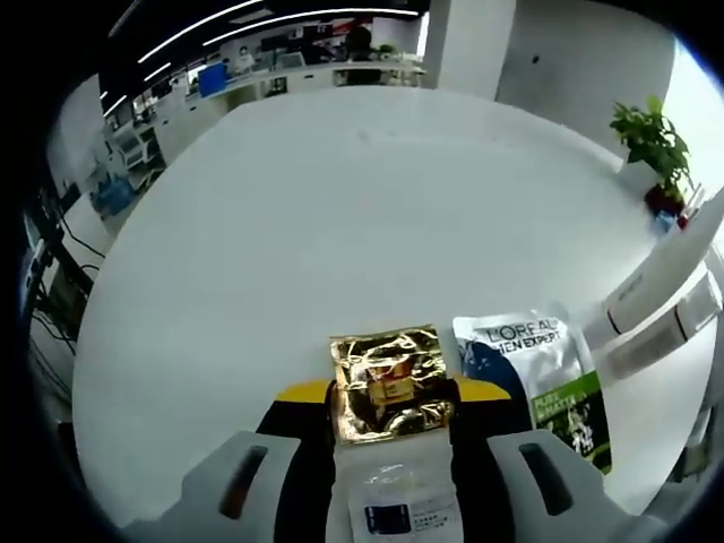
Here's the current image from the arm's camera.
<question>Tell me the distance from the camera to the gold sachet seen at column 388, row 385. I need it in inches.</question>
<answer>4.8 inches</answer>
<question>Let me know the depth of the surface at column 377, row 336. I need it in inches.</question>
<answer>5.4 inches</answer>
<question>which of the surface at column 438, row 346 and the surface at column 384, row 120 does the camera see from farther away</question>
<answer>the surface at column 384, row 120</answer>
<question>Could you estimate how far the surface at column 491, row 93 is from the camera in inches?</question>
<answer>72.4 inches</answer>
